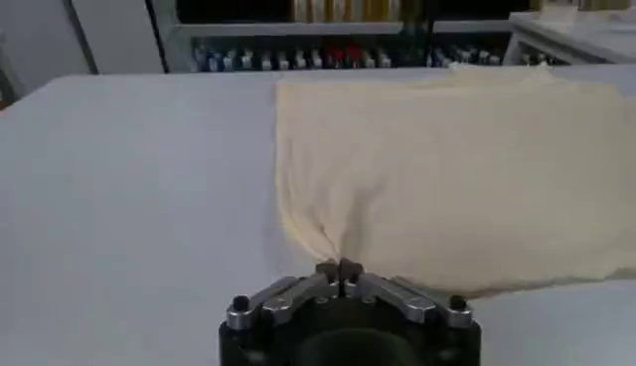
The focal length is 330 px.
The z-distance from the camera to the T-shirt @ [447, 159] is 39.1 cm.
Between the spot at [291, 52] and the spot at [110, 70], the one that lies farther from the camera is the spot at [110, 70].
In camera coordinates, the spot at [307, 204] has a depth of 32.3 cm.
